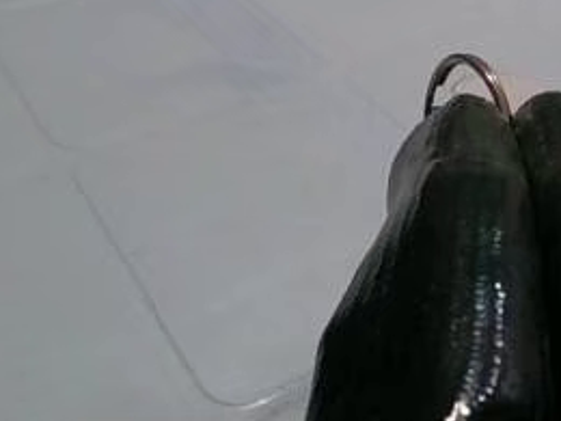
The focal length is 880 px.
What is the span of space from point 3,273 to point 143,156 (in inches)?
2.34

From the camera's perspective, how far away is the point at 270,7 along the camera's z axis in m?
0.38

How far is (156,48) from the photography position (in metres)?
0.34

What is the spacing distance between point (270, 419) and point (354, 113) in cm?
13.6

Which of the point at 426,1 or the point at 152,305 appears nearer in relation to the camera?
the point at 152,305

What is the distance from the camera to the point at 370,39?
1.167ft

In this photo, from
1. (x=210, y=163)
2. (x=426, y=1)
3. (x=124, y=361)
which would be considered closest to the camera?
(x=124, y=361)

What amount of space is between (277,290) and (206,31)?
154 mm

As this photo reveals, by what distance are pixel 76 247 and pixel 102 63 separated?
103 mm

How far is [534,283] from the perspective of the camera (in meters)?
0.07

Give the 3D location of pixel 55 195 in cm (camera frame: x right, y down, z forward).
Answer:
(-6.1, -0.5, 25.8)

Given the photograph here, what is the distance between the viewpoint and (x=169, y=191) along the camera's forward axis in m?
0.26

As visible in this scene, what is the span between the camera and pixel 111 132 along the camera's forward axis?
28.5cm

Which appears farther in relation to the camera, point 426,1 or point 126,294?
point 426,1

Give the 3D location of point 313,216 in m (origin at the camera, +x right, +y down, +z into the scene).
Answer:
(0.010, 0.002, 0.255)

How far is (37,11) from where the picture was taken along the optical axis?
35.2 centimetres

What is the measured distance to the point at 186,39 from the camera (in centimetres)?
34.3

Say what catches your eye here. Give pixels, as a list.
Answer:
- small metal ring (467,78)
